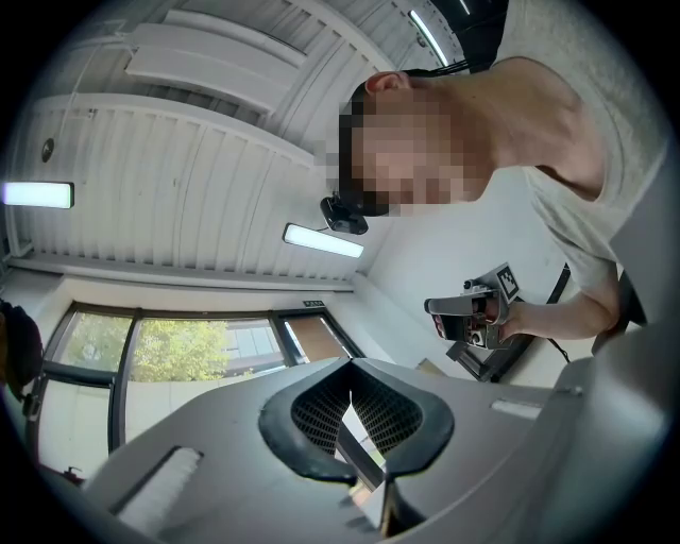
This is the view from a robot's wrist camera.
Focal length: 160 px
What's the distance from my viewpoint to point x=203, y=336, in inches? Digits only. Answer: 51.5
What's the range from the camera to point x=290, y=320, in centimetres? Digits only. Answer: 211.1
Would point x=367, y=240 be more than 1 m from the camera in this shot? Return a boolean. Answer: True
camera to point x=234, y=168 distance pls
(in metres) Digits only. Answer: 1.231
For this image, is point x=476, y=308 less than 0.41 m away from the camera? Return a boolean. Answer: True
